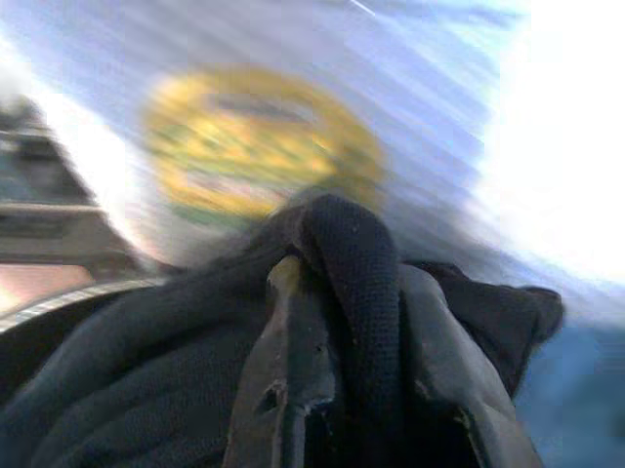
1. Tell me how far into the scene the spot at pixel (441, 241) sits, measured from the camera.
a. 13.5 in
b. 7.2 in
b. 7.2 in
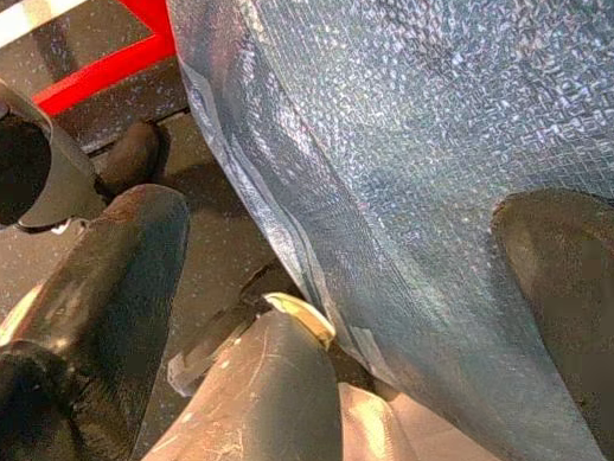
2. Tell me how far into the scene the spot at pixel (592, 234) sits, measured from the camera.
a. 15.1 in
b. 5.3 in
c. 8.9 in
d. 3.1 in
d. 3.1 in
